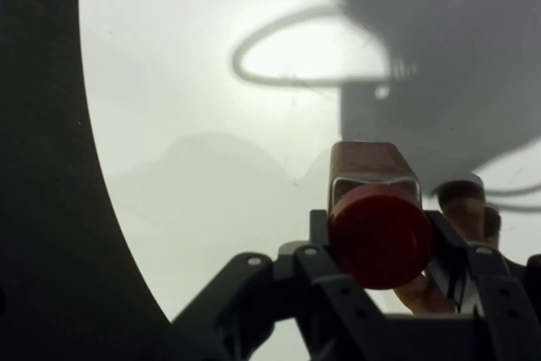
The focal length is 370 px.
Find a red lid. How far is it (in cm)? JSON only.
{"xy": [379, 223], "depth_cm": 15.3}
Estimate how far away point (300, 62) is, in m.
0.260
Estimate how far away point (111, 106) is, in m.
0.287
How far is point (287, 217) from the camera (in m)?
0.316
